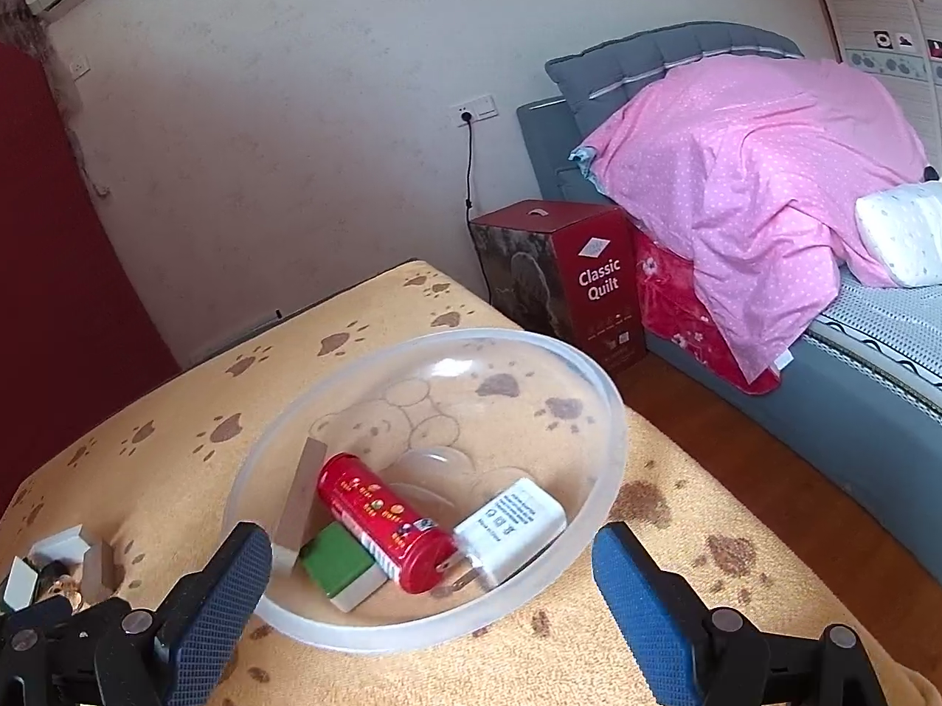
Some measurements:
For the red tin, the width is 1.2 inches.
The scene depth at the green block located at (x=340, y=565) is 8.0 inches.
Relative to the camera, the tan block located at (x=299, y=510) sits at a depth of 9.0 inches.
The straight-line distance between the white charger located at (x=508, y=528) and the red tin located at (x=384, y=521) is 2.2 inches.
